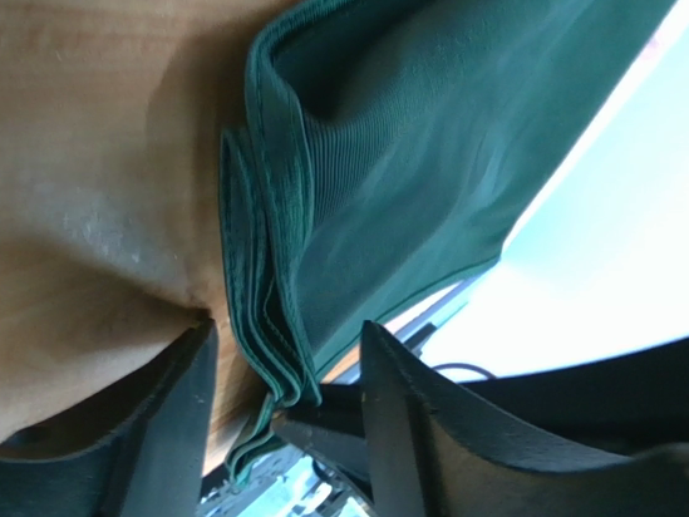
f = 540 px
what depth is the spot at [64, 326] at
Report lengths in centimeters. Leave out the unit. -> 9.9
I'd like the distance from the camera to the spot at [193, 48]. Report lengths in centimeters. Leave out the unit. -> 7.9
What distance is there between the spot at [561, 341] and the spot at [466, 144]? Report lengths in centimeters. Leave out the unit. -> 61.1
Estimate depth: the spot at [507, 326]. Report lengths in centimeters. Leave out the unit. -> 75.8
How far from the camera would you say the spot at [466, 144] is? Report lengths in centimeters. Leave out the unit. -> 18.5
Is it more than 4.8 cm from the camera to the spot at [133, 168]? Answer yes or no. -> yes
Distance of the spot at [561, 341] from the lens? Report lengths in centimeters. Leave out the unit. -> 72.8
